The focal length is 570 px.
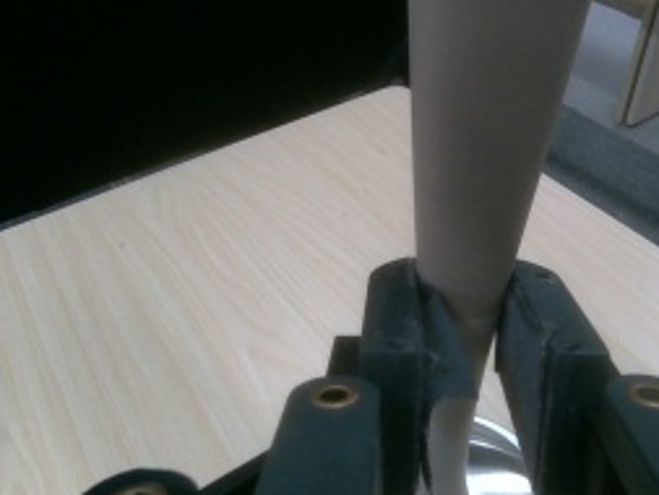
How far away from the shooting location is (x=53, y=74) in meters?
0.657

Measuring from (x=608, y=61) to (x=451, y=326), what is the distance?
265.7 cm

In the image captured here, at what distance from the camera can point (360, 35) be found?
82.8 cm

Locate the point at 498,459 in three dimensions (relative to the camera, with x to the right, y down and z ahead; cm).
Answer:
(11.4, 14.3, 36.6)

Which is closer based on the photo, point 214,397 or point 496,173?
point 496,173

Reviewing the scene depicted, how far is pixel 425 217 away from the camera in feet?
0.265

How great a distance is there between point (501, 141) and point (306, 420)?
0.040 m

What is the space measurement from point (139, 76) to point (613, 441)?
0.722 metres

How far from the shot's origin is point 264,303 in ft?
1.636

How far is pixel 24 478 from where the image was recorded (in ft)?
1.329

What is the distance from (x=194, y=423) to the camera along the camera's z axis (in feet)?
1.378

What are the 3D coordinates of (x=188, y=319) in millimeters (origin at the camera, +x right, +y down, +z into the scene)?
(-116, 61, 494)

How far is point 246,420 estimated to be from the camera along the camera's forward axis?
41.7 centimetres

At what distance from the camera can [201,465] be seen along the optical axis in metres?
0.395

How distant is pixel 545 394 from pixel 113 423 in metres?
0.414

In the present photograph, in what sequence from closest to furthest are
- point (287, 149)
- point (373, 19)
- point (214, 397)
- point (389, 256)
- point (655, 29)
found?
point (214, 397)
point (389, 256)
point (287, 149)
point (373, 19)
point (655, 29)

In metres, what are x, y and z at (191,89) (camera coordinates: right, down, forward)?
(-0.168, -0.196, 0.739)

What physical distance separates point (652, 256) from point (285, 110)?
0.524m

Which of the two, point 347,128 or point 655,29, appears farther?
point 655,29

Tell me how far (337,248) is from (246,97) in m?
0.332

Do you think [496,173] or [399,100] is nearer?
[496,173]

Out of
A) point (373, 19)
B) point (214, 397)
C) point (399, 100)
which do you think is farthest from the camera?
point (373, 19)

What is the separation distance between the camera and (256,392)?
43.3 centimetres
